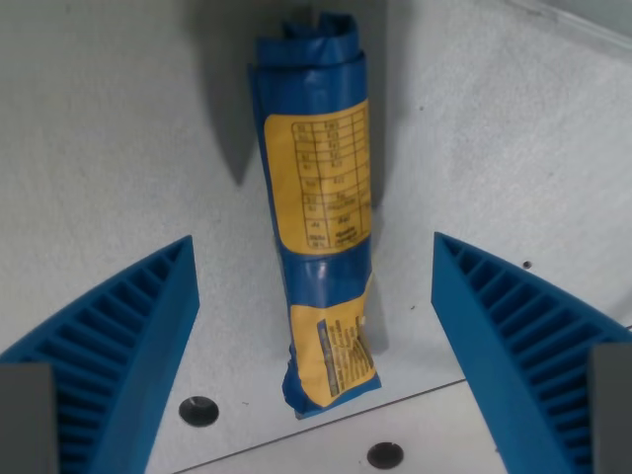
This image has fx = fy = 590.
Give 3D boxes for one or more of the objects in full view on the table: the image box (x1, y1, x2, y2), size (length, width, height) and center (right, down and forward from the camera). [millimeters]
1. blue rolled snack wrapper: [249, 14, 381, 417], [145, 37, 34], [1, -2, 219] mm

